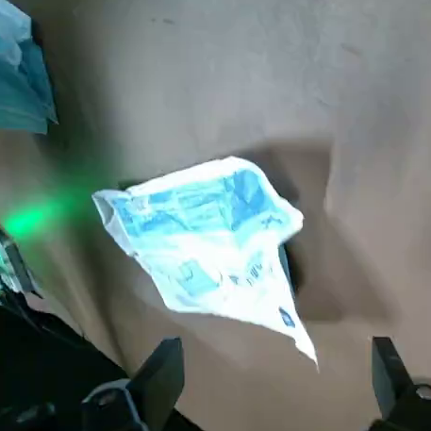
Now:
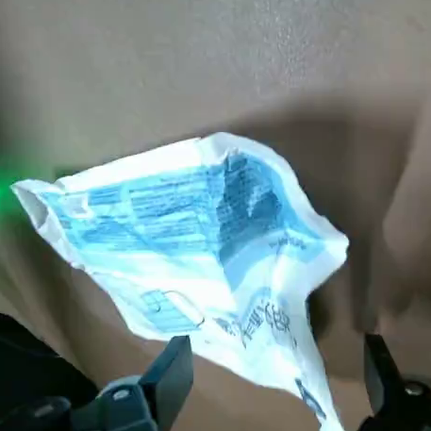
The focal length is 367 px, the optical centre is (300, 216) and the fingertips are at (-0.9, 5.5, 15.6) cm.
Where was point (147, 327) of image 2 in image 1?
[179, 298]
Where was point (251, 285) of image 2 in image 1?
[251, 249]
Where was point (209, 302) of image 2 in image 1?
[226, 263]
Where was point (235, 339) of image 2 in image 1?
[242, 289]
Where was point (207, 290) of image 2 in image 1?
[225, 254]
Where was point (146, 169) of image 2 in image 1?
[188, 179]
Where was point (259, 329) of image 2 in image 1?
[257, 280]
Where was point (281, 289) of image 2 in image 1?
[269, 250]
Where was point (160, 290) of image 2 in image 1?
[194, 259]
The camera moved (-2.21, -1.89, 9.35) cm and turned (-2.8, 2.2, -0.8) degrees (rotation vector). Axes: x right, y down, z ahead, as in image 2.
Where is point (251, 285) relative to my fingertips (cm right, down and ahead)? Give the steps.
Same point in image 1: (251, 249)
Lens distortion: small
Corrected for the turn = (251, 249) rotated by (2.8, -2.2, 0.8) degrees = (236, 230)
Shift in y = 230 − 285 = -55 px
Pixels from centre = 230 − 216 = 14 px
Depth = (focal length × move down − pixels from centre × move ahead) ÷ shift = (367 × (-1.89) − 14 × 9.35) ÷ (-55) = (-693.63 − 130.9) ÷ (-55) = -824.53 ÷ (-55) = 15.0 cm
Right of the camera = (x − centre x) × depth ÷ focal length = (251 − 300) × 15.0 ÷ 367 = -2.0 cm
Down from the camera = (y − centre y) × depth ÷ focal length = (285 − 216) × 15.0 ÷ 367 = 2.8 cm
Offset = (right, down, depth) − fingertips = (-2.0, 2.8, 15.0) − (-0.9, 5.5, 15.6) = (-1.1, -2.7, -0.6) cm
Would the fingertips close on that exact spot? no
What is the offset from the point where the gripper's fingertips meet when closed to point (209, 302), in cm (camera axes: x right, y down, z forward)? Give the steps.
Same point in image 1: (226, 263)
Lens distortion: small
Corrected for the turn = (226, 263) rotated by (2.8, -2.2, 0.8) degrees = (211, 244)
Shift in y = 244 − 302 = -58 px
Pixels from centre = 244 − 216 = 28 px
Depth = (focal length × move down − pixels from centre × move ahead) ÷ shift = (367 × (-1.89) − 28 × 9.35) ÷ (-58) = (-693.63 − 261.8) ÷ (-58) = -955.43 ÷ (-58) = 16.5 cm
Right of the camera = (x − centre x) × depth ÷ focal length = (209 − 300) × 16.5 ÷ 367 = -4.1 cm
Down from the camera = (y − centre y) × depth ÷ focal length = (302 − 216) × 16.5 ÷ 367 = 3.9 cm
Offset = (right, down, depth) − fingertips = (-4.1, 3.9, 16.5) − (-0.9, 5.5, 15.6) = (-3.2, -1.6, 0.9) cm
Would the fingertips close on that exact spot? maybe
